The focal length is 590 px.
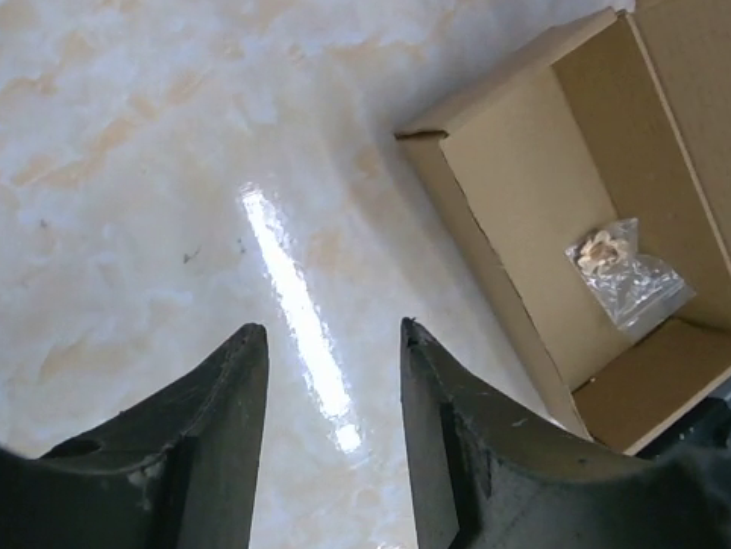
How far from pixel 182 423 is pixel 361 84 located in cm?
22.2

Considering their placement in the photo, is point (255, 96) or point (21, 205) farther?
point (255, 96)

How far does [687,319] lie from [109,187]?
29.7 cm

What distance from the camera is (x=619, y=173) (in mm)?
306

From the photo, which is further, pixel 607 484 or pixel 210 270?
pixel 210 270

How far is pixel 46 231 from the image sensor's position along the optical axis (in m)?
0.21

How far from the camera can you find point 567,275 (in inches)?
12.73

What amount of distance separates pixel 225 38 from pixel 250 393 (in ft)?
0.59

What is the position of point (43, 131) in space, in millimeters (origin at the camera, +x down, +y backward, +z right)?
(-53, -209, -119)

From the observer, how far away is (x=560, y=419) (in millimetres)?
317

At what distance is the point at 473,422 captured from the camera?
8.6 cm

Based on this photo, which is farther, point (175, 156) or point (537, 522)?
point (175, 156)

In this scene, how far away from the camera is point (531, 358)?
0.30 m

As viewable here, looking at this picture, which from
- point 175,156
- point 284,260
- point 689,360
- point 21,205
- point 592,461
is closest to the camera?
point 592,461

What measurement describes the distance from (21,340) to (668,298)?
0.31 metres

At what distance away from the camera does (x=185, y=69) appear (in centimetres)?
23.4

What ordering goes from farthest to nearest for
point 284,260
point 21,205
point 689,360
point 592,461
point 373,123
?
1. point 689,360
2. point 373,123
3. point 284,260
4. point 21,205
5. point 592,461

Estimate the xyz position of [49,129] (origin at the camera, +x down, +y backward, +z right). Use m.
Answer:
(-0.054, -0.210, -0.117)

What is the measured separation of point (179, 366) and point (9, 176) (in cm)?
9.5

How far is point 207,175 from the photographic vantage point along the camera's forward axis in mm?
239

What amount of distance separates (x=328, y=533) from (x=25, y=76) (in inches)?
8.88

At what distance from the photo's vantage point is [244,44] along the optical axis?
9.72 inches

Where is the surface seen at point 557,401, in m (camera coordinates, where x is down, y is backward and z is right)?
(0.063, -0.304, 0.096)
